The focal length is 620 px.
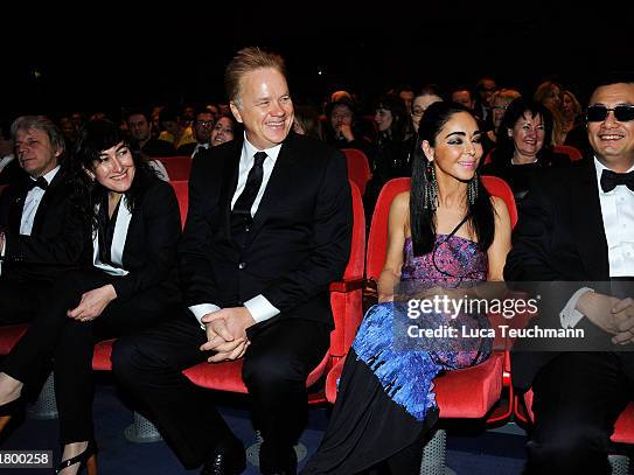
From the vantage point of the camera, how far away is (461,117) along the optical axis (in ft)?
7.96

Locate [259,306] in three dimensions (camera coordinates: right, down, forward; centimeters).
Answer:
(-21, 25, 227)

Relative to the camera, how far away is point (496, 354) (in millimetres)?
2201

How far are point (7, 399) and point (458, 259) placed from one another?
1835 mm

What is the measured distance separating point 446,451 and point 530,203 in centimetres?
117

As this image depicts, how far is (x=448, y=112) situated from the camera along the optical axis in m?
2.45

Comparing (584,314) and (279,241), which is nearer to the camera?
(584,314)

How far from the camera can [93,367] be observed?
251 centimetres

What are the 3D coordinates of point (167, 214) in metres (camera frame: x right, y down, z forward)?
(-0.64, -0.10, 2.70)

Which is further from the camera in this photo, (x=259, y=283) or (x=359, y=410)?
(x=259, y=283)

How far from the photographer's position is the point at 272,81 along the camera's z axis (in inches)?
94.9

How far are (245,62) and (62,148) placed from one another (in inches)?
55.6

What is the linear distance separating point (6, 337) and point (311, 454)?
1407mm

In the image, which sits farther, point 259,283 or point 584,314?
point 259,283

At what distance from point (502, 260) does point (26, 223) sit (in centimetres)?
230

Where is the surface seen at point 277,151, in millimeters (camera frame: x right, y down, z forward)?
(-160, -349, 2521)

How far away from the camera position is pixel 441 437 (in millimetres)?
2380

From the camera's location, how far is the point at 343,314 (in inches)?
92.8

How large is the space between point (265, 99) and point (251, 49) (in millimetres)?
220

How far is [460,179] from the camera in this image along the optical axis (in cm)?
242

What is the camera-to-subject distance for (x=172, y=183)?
10.00 ft
